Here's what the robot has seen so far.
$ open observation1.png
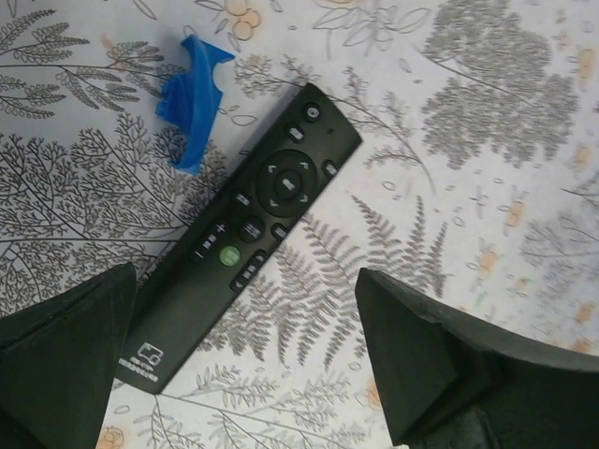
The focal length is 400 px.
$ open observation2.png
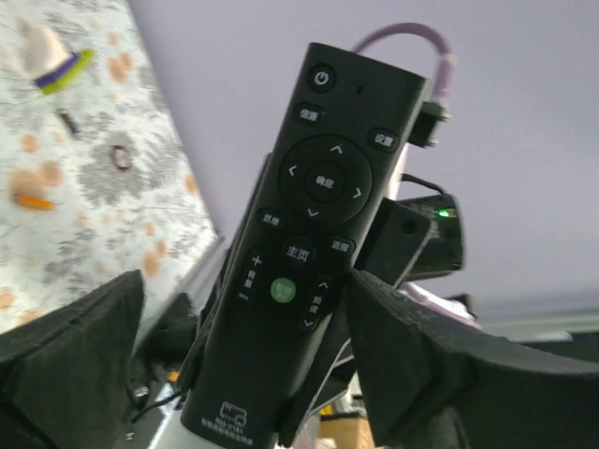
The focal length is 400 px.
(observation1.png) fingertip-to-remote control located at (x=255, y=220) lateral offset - 4 mm to the right
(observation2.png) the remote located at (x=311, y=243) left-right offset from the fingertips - 22 mm to the right
